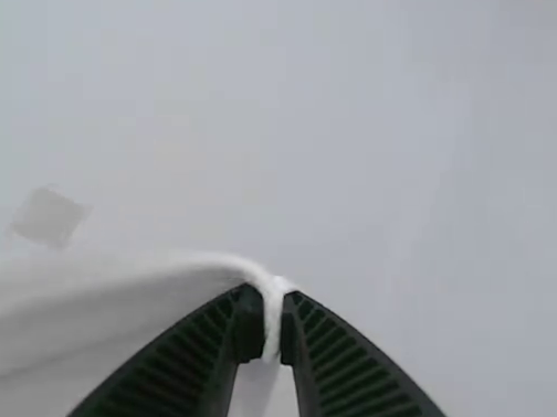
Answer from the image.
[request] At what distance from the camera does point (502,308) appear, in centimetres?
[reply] In camera coordinates, point (502,308) has a depth of 33.3 centimetres.
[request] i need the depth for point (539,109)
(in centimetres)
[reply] Seen from the camera, point (539,109) lies at a depth of 35.2 centimetres.
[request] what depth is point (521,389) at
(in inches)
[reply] Point (521,389) lies at roughly 12.9 inches from the camera.
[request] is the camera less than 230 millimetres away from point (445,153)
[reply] No.
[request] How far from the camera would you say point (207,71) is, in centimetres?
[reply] From where the picture was taken, point (207,71) is about 27.9 centimetres away.
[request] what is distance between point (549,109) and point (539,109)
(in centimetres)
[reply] The Euclidean distance from point (549,109) to point (539,109) measures 0.7 centimetres.
